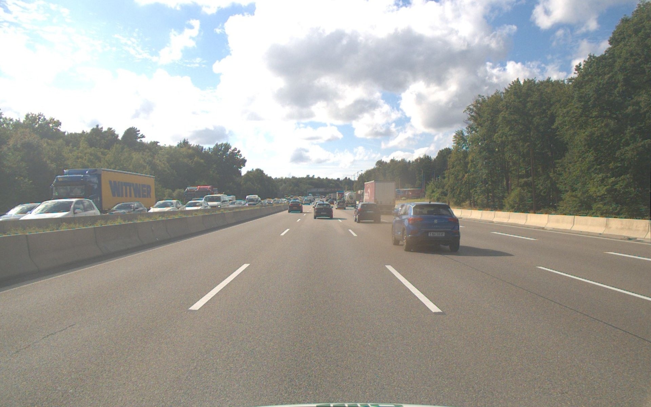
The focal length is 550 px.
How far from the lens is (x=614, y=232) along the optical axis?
26.4 metres

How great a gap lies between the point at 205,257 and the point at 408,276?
621 centimetres

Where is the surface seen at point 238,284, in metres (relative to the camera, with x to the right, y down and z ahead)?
(-1.73, 1.50, 10.24)

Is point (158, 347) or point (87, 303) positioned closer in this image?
point (158, 347)

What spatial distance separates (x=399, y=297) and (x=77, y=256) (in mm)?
8866

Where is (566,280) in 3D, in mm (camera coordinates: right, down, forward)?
(4726, 1537, 10999)

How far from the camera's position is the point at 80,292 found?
9332mm

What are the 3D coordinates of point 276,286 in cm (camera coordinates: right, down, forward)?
(-102, 153, 1023)

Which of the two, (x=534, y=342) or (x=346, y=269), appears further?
(x=346, y=269)

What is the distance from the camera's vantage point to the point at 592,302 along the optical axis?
28.1 feet

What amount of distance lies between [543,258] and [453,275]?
5097mm

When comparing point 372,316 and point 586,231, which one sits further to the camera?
point 586,231

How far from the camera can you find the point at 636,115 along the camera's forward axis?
2075 inches

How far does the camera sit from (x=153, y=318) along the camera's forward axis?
7.23 metres

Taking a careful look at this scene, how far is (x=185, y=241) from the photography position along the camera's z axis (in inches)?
846

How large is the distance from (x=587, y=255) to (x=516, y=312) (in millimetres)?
9735

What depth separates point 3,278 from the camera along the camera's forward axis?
1035 cm

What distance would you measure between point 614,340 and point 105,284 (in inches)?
334

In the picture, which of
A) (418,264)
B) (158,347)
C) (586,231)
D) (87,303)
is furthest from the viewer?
(586,231)

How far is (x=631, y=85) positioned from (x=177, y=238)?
172ft

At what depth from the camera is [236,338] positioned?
20.1 ft

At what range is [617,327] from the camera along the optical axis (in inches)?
268

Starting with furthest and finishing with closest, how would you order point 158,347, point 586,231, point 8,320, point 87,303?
point 586,231, point 87,303, point 8,320, point 158,347
